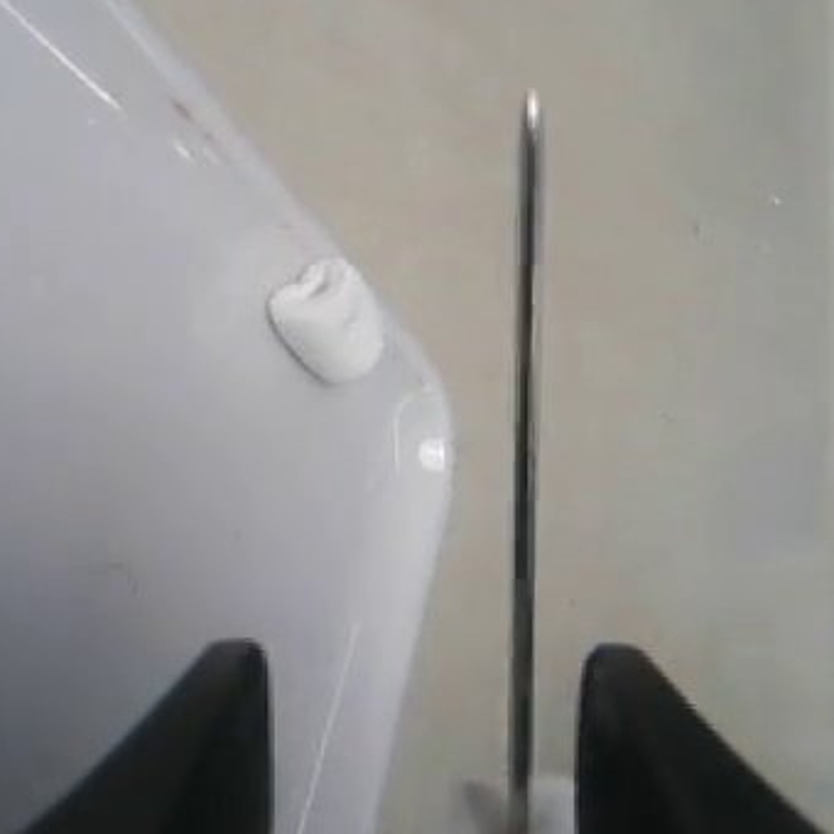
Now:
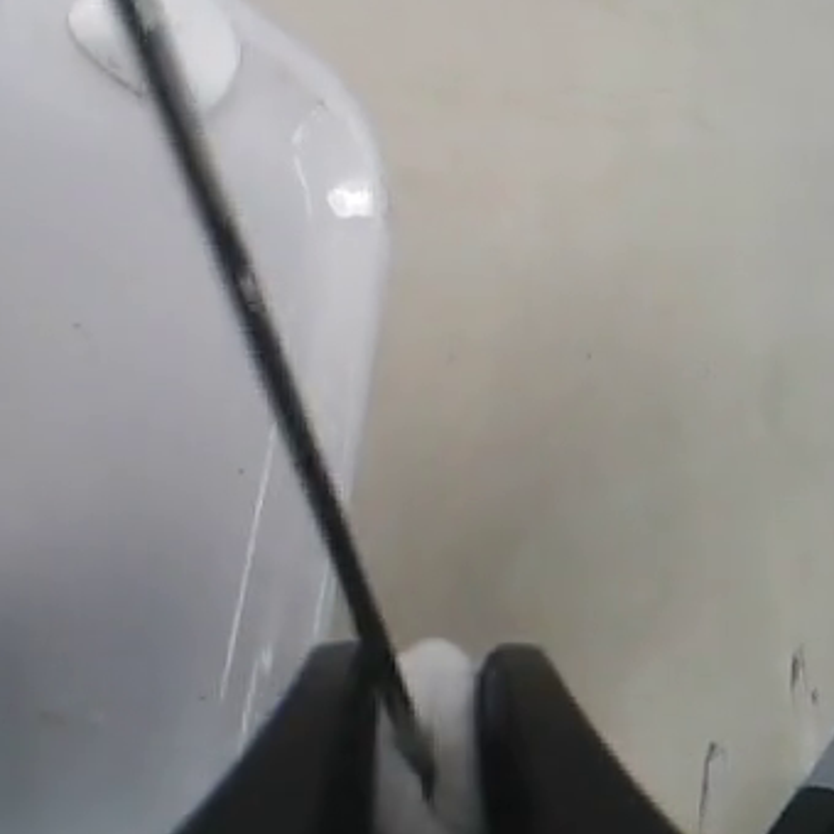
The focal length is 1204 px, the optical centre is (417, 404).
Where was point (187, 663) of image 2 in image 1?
[281, 818]
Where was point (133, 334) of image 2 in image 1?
[280, 543]
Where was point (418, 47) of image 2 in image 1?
[477, 341]
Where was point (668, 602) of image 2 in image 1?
out of view
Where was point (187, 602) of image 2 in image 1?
[287, 765]
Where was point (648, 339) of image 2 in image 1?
[617, 593]
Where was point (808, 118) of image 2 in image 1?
[744, 421]
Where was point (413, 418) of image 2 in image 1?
[446, 636]
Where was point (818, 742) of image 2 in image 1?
out of view
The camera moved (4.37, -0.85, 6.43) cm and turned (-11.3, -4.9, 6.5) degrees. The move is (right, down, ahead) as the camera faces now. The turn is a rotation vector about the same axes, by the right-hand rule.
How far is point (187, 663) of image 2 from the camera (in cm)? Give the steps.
Same point in image 1: (281, 818)
Lens distortion: small
Without the rotation = (281, 818) rotated by (11.3, 4.9, -6.5) degrees = (421, 572)
Shift in x = 421 - 187 = 234 px
Pixels from centre = 421 - 417 = 4 px
Depth = (focal length * move right - pixels from centre * move ahead) / shift = (1204 * 4.37 - 4 * 6.43) / 234 = (5261.48 - 25.72) / 234 = 5235.76 / 234 = 22.4 cm
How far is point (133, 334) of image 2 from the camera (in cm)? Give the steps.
Same point in image 1: (280, 543)
Lens distortion: small
Without the rotation = (280, 543) rotated by (11.3, 4.9, -6.5) degrees = (387, 314)
Shift in x = 387 - 133 = 254 px
Pixels from centre = 387 - 417 = -30 px
Depth = (focal length * move right - pixels from centre * move ahead) / shift = (1204 * 4.37 - (-30) * 6.43) / 254 = (5261.48 - (-192.9)) / 254 = 5454.38 / 254 = 21.5 cm
